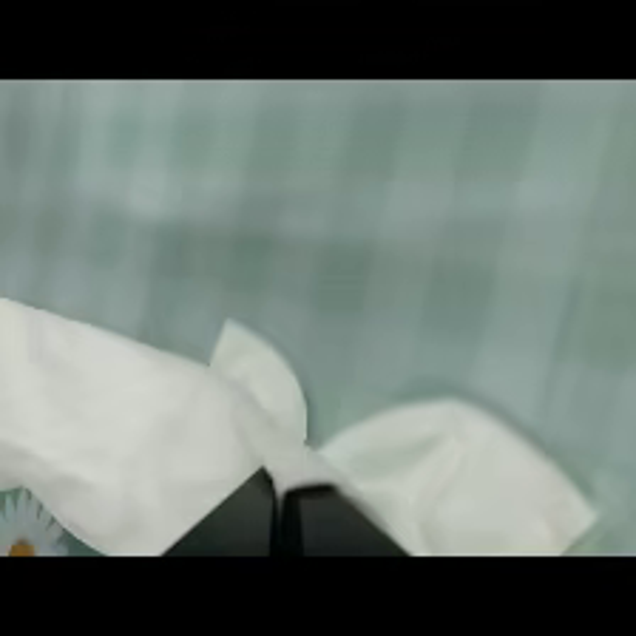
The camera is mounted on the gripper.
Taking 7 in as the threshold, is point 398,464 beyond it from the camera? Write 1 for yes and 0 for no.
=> 1
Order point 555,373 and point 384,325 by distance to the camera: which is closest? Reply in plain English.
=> Pretty sure it's point 555,373.
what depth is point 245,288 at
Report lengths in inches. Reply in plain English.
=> Point 245,288 sits about 18.5 in away.
